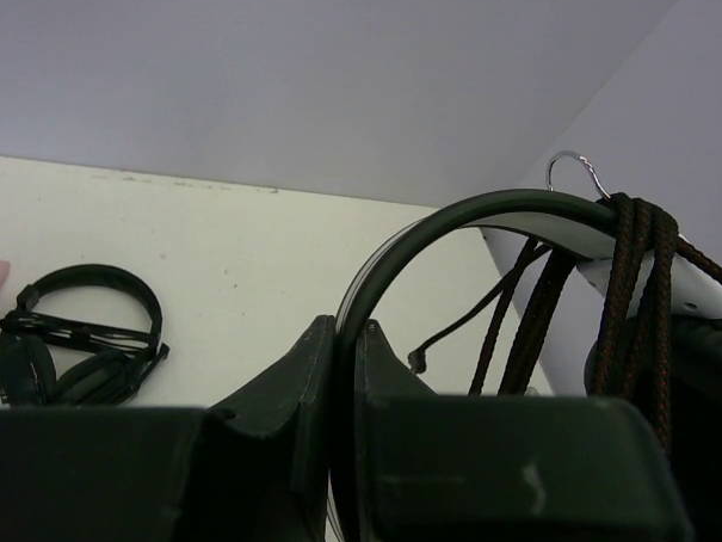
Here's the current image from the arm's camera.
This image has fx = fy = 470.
(1) Range to point (x=703, y=240) in cm? Just the number.
Solution: 65.6
(2) Which is nearer to the camera, would you say: point (x=698, y=343) or point (x=397, y=80)?
Solution: point (x=698, y=343)
(3) Of the two, point (x=383, y=340) and point (x=263, y=357), which one is farther back?
Solution: point (x=263, y=357)
(4) Where along the depth axis is point (x=540, y=386), counting from the camera in cm? Just the number.
Solution: 80.9
